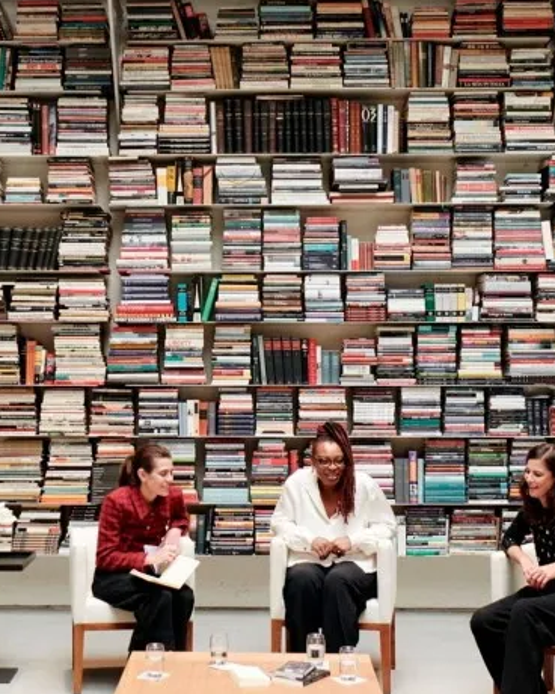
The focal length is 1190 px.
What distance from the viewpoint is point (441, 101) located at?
247 inches

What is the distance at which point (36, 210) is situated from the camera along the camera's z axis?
21.0 ft

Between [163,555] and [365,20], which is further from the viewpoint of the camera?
[365,20]

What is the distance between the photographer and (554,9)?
637 centimetres

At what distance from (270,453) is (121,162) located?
5.62 ft

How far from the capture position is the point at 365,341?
20.6ft

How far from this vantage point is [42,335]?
642cm

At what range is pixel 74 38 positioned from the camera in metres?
6.21

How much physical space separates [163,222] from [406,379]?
1513mm

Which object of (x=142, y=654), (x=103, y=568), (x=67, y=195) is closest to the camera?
(x=142, y=654)

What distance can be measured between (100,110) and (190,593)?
2.65 meters

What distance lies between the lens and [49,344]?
641 cm

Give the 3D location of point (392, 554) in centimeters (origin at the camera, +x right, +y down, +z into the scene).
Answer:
(47, 85, 501)

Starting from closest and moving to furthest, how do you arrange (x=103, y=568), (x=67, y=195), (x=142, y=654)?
(x=142, y=654), (x=103, y=568), (x=67, y=195)

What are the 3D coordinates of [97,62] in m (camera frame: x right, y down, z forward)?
(-0.95, -1.51, 6.21)

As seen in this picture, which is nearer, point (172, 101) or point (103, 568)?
point (103, 568)

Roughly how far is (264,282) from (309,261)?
26 cm

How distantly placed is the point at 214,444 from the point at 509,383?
5.12 ft

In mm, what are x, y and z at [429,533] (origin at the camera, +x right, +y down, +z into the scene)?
(772, 951, 6258)

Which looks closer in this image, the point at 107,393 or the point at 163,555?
the point at 163,555

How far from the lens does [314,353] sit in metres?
6.23

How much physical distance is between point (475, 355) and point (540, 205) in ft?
2.87

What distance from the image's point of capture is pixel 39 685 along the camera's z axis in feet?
15.8
